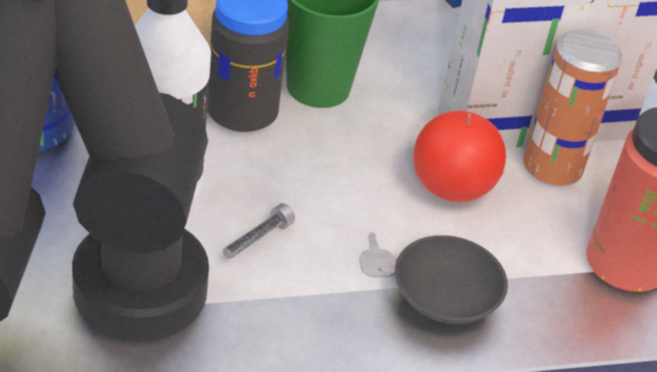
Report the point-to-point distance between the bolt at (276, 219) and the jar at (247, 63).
It comes to 0.133 metres.
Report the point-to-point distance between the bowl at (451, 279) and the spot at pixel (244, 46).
It comes to 0.250 metres.
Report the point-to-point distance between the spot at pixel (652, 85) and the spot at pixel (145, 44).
It comes to 0.526 metres.
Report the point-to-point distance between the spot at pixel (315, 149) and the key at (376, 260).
It comes to 0.137 metres.
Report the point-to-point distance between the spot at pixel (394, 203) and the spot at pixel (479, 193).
It comes to 0.072 metres.
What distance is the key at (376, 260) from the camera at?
Looks like 1.028 metres.
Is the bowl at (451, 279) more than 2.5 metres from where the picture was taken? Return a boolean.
false
